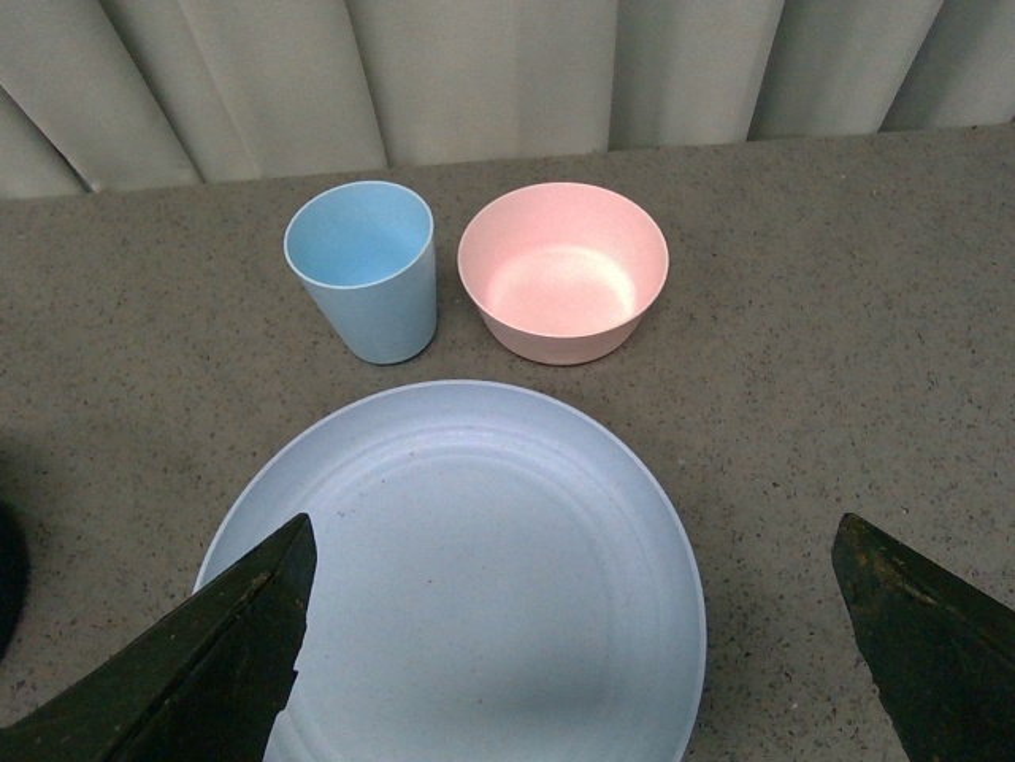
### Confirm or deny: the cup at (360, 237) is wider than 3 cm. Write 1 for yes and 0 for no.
1

